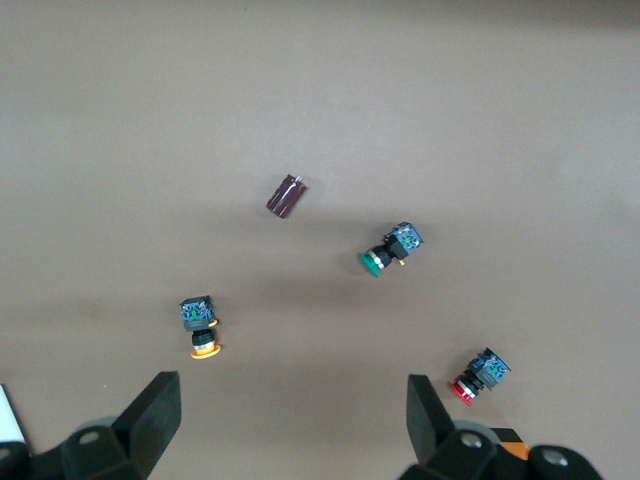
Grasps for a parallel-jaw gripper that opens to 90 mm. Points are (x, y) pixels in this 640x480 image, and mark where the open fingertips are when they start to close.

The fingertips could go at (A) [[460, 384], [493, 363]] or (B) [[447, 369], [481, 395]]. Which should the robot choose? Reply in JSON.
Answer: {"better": "B", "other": "too_narrow"}

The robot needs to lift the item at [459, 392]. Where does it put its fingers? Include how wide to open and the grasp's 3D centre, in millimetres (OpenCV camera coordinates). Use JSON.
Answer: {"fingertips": [[454, 362], [508, 382]], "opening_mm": 86, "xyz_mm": [225, 185, 543]}

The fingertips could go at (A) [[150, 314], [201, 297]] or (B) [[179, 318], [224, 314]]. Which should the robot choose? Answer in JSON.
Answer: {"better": "B", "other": "finger_hits_object"}

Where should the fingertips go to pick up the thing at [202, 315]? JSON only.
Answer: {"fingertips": [[176, 329], [234, 316]]}

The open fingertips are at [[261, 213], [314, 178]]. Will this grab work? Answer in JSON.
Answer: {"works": true}

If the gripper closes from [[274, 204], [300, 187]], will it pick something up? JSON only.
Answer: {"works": false, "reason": "too_narrow"}

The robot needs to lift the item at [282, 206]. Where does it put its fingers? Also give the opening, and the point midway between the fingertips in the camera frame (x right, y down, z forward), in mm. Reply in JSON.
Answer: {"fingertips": [[271, 184], [303, 208]], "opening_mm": 51, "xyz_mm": [-45, -58, 504]}

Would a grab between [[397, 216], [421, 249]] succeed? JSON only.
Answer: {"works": true}

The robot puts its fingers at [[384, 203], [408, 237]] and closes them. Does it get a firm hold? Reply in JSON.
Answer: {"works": false, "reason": "finger_hits_object"}

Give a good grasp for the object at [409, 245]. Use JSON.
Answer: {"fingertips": [[377, 231], [405, 266]]}

